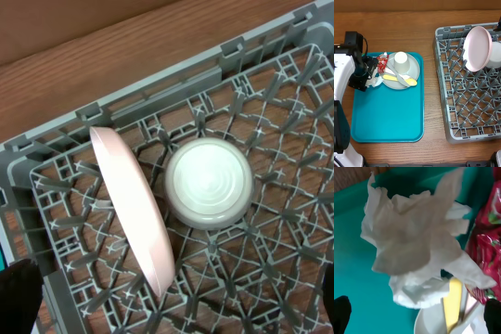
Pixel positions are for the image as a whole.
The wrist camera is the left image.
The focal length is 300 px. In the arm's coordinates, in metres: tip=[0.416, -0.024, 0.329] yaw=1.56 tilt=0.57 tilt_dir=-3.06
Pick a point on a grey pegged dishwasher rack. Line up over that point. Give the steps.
Grey pegged dishwasher rack: at (18, 185)
Where the gripper would land: (195, 227)
Gap right in the picture ≈ -0.243 m
Gap up in the picture ≈ 0.049 m
Picture right, in the arm's axes = (cos(yaw), sin(yaw)) = (cos(1.56), sin(1.56)) = (0.011, 1.000)
Picture up, in the arm's axes = (-sin(yaw), cos(yaw)) = (-1.000, 0.011)
Move = gap right × picture right + gap up × picture up = -0.243 × (0.011, 1.000) + 0.049 × (-1.000, 0.011) = (-0.052, -0.242) m
New position = tip + move = (0.416, -0.024) + (-0.052, -0.242) = (0.364, -0.266) m
Length of the move = √((-0.052)² + (-0.242)²) = 0.248 m
Lined up to begin with (within 0.02 m)? 0.248 ≥ 0.02, so no
